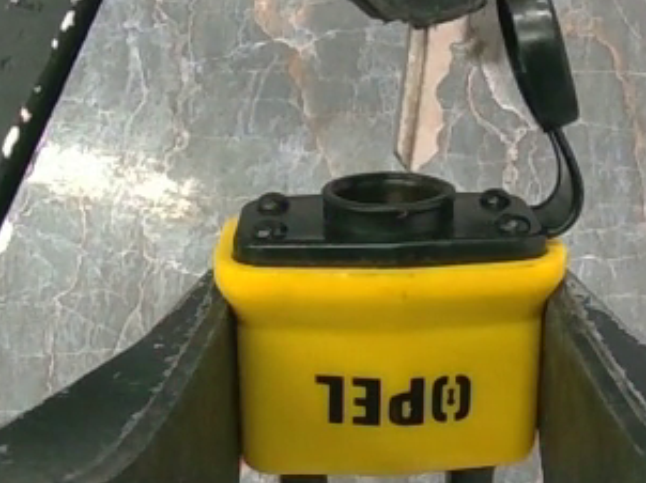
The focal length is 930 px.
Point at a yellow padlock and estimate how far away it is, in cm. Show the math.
Pixel: (386, 276)
Edges: (390, 174), (390, 473)
Size in the image = 473 - 174 = 299 px
True size ≈ 4.3 cm
Distance from the camera = focal length · true size / size in the image = 930 · 4.3 / 299 = 13.4 cm
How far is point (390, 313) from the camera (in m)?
0.124
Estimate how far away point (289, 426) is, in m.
0.129
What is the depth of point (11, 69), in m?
0.270
